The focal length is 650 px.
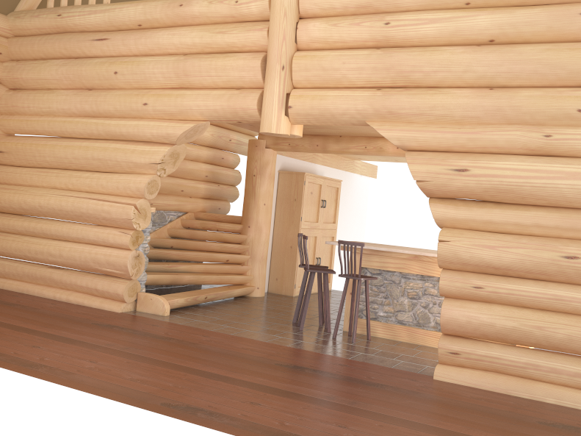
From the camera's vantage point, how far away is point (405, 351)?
840 cm

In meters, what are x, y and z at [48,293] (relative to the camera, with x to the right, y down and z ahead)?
(-3.64, 1.14, 9.78)

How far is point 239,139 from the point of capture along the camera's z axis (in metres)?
13.5

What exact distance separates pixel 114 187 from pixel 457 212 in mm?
4978

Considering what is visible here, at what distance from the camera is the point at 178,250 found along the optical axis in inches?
457

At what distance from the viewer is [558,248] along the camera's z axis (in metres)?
6.60

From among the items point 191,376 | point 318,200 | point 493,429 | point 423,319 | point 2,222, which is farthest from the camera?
point 318,200

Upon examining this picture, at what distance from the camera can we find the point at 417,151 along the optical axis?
24.5 feet

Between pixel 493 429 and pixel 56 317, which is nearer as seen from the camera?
pixel 493 429

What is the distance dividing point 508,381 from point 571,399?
60cm

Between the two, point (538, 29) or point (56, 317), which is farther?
point (56, 317)

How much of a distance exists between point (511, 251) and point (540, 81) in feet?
5.93

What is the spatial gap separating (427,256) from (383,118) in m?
2.26

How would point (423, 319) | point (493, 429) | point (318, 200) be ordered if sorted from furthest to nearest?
point (318, 200) → point (423, 319) → point (493, 429)

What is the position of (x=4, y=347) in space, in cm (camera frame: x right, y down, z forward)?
(-292, 132, 664)

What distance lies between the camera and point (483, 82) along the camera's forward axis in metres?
7.08

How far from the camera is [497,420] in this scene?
5.77 meters

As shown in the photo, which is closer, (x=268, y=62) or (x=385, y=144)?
(x=268, y=62)

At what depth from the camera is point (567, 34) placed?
674cm

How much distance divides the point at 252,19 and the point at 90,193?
354 centimetres

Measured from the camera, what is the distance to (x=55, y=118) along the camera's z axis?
10021 mm

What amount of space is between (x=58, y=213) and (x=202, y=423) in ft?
19.1

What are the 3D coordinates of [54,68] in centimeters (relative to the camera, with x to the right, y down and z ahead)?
(-363, -231, 995)
